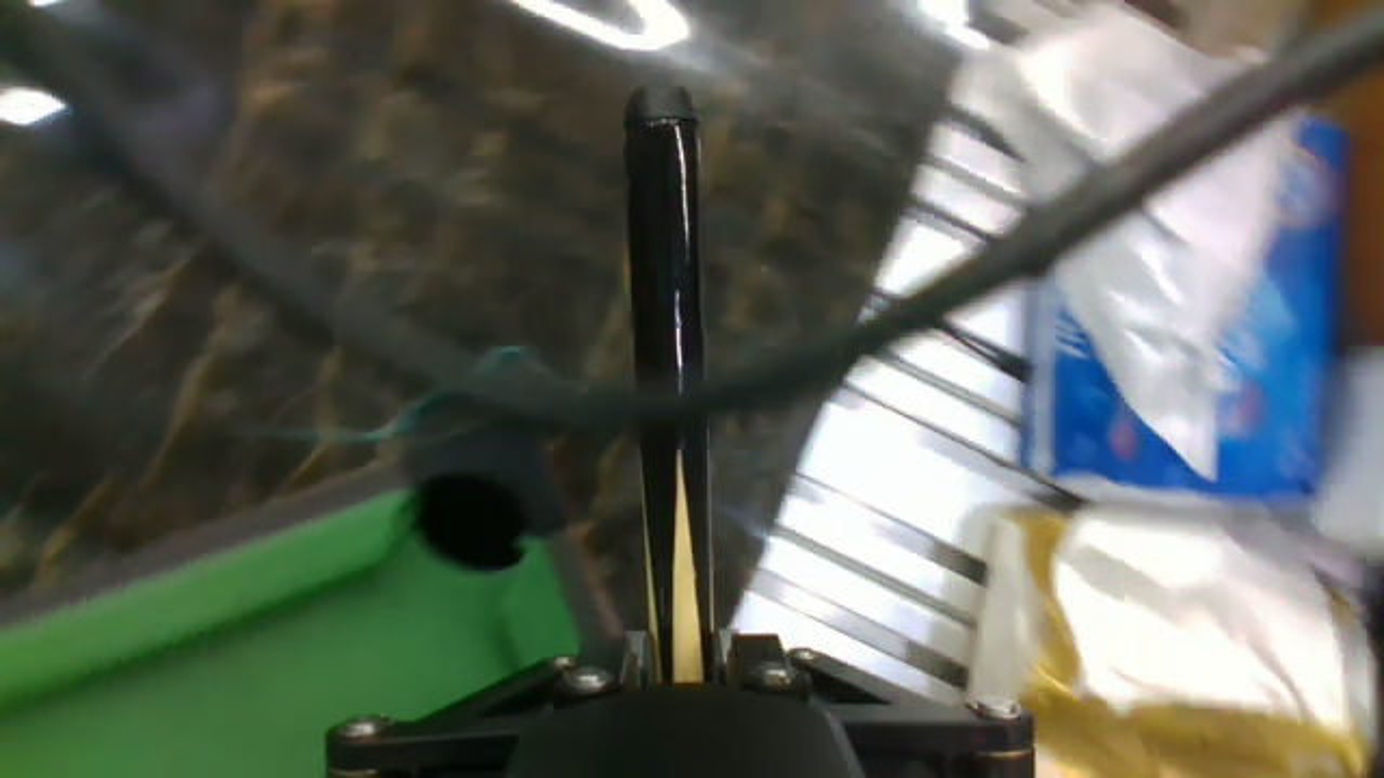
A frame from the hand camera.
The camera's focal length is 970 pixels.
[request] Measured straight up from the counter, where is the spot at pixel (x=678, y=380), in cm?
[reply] 21.3 cm
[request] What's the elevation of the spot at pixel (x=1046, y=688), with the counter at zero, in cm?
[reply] 4.9 cm
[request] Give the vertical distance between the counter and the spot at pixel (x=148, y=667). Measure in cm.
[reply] 5.6 cm
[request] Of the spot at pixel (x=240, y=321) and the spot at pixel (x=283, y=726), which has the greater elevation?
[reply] the spot at pixel (x=283, y=726)
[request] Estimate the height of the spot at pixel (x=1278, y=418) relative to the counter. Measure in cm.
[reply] 4.8 cm
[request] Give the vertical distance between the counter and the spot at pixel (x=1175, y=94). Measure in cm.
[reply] 5.1 cm
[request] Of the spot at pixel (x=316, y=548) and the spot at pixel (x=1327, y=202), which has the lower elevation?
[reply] the spot at pixel (x=1327, y=202)
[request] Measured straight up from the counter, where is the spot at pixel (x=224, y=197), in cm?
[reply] 0.0 cm
